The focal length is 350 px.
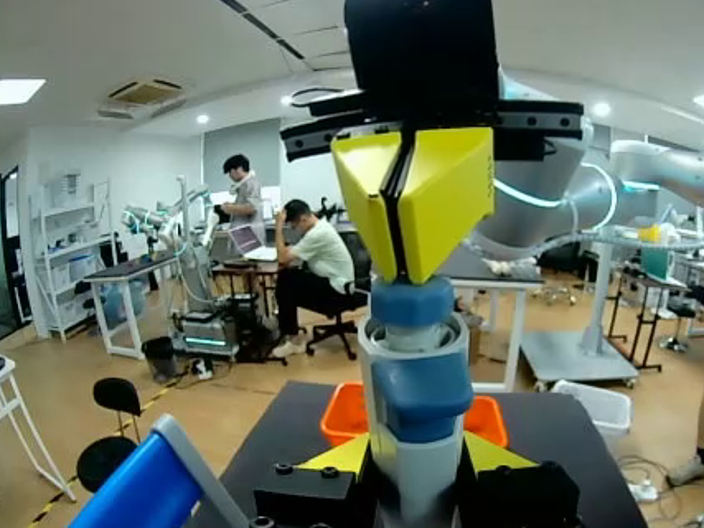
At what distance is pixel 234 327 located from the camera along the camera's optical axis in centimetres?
257.8

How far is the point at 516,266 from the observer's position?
187.6 cm

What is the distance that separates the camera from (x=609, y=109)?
133.34 inches

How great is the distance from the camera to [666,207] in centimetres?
398.4

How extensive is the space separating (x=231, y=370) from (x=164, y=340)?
590 mm

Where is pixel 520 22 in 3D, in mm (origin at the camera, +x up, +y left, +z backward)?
(1974, -1190, -2047)

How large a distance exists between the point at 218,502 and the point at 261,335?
2677 mm

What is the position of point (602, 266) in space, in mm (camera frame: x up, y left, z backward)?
(26, -1744, -2010)

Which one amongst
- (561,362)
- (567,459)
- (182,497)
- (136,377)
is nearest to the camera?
(182,497)

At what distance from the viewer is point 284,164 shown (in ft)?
18.43

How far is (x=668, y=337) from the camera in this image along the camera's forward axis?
234.2 centimetres

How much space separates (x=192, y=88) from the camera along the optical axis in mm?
3459

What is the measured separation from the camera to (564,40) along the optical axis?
213.9 centimetres

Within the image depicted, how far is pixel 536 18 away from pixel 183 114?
433.5 cm

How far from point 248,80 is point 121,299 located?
2892 millimetres

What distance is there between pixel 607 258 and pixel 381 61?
2.57 meters

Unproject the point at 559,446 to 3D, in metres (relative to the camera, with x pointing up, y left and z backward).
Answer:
(-0.329, -0.369, -0.490)

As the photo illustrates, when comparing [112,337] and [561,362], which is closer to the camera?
[561,362]

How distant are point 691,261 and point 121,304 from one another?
6.31 metres

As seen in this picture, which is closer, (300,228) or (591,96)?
(300,228)

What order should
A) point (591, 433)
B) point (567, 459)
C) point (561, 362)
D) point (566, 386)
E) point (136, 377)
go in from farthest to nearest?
1. point (136, 377)
2. point (561, 362)
3. point (566, 386)
4. point (591, 433)
5. point (567, 459)

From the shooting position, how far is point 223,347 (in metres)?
2.49

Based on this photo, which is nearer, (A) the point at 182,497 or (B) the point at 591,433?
(A) the point at 182,497
